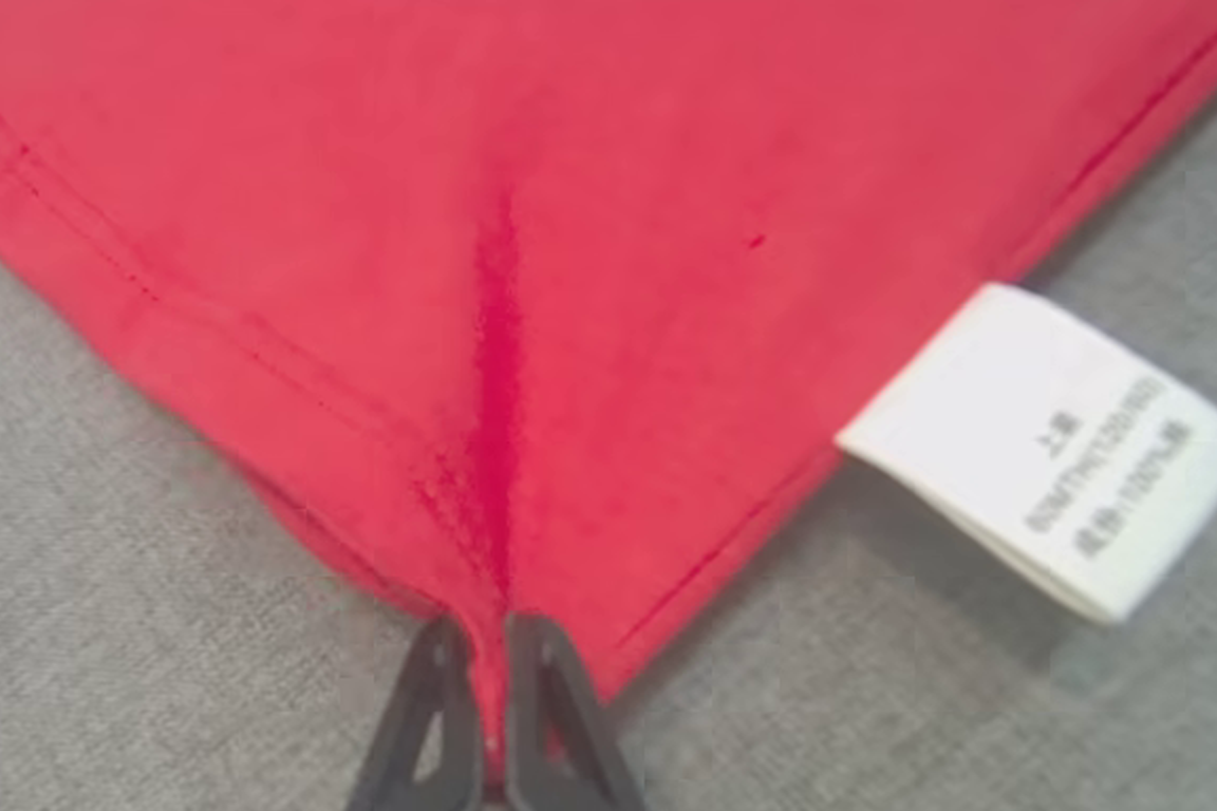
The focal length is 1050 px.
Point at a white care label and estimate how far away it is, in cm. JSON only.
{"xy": [1076, 459], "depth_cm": 9.6}
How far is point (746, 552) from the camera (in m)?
0.11
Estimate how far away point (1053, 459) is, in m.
0.10
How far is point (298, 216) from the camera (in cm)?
15.3
